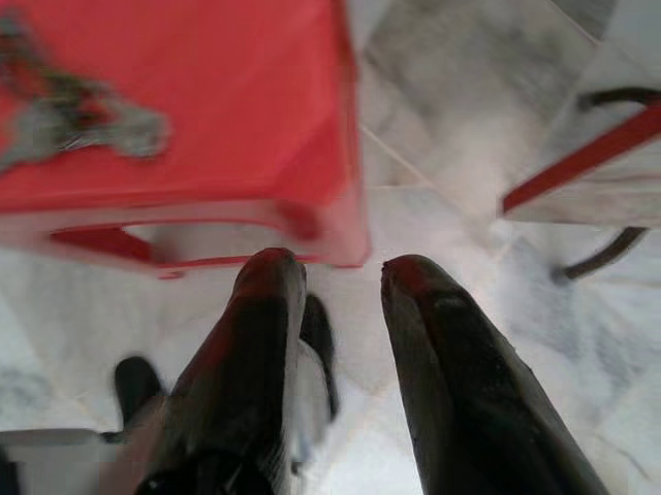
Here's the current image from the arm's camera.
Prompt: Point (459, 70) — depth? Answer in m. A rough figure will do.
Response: 0.65 m

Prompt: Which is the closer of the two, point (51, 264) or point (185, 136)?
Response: Point (185, 136)

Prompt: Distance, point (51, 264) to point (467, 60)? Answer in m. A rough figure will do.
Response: 0.73 m

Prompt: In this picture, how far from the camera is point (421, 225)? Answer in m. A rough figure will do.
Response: 0.64 m

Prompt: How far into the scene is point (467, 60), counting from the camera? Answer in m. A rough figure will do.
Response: 0.65 m

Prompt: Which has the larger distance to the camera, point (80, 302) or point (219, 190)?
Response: Point (80, 302)

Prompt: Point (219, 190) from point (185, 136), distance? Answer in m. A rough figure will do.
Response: 0.03 m

